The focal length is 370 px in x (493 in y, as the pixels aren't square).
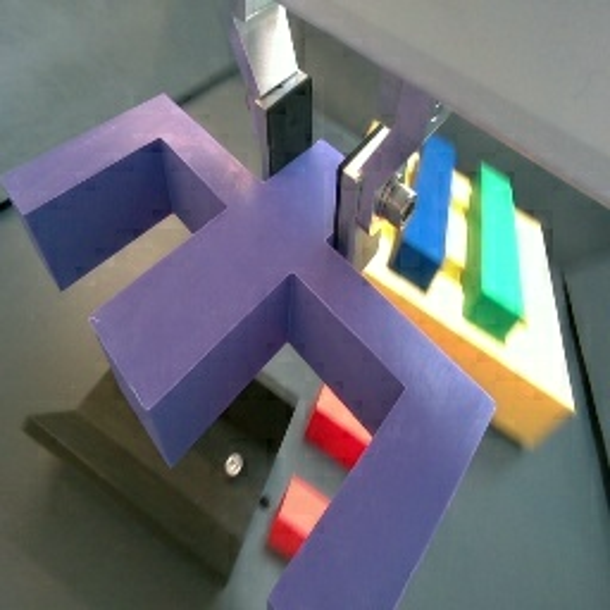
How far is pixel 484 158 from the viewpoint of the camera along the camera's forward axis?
52.2 centimetres

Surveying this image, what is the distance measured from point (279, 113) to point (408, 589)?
0.229 m

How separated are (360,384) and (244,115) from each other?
1.481ft

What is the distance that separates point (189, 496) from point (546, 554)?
0.268m

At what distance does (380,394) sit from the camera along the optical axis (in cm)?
11.4

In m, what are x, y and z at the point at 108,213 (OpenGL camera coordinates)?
(-0.075, 0.027, -0.146)

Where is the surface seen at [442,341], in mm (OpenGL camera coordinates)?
(122, -24, -314)

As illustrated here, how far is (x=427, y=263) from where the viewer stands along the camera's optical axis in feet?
0.995

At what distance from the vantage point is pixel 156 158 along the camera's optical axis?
0.152 meters

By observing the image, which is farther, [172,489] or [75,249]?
[172,489]

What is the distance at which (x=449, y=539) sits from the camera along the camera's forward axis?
0.263 metres

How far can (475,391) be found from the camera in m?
0.104

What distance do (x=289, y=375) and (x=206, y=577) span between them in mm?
125

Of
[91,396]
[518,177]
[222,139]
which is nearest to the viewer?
[91,396]

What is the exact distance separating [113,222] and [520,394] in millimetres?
314

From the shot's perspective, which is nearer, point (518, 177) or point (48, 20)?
point (48, 20)

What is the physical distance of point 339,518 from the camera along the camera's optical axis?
3.36 inches

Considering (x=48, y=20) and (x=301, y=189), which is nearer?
(x=301, y=189)

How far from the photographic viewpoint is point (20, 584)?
18.2 centimetres

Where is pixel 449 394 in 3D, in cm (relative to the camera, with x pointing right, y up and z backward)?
(4.2, -1.9, -10.3)

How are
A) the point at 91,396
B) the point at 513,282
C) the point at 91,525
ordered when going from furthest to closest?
the point at 513,282, the point at 91,396, the point at 91,525

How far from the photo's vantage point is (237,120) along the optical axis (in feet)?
1.619

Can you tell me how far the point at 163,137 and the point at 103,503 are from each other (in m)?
0.161
